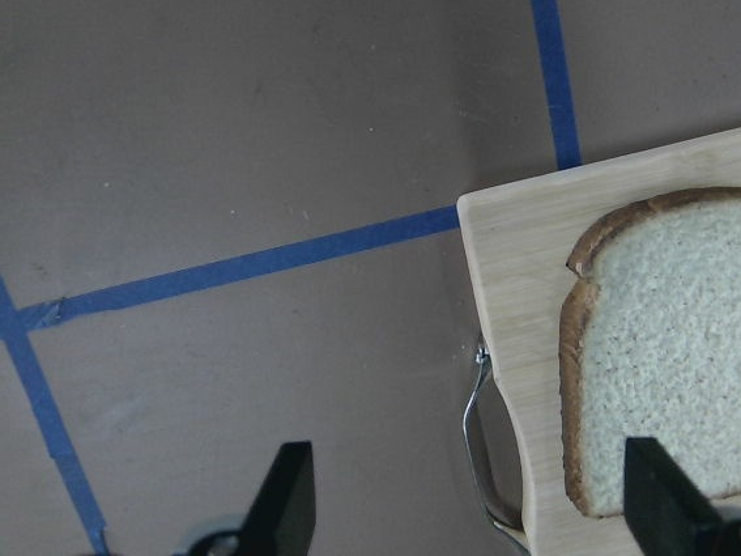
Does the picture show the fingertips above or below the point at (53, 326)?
below
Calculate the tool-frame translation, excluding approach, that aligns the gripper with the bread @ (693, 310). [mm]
right: 94 millimetres / up: 22 millimetres
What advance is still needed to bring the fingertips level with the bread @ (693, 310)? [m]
0.081 metres
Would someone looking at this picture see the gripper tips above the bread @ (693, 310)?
no
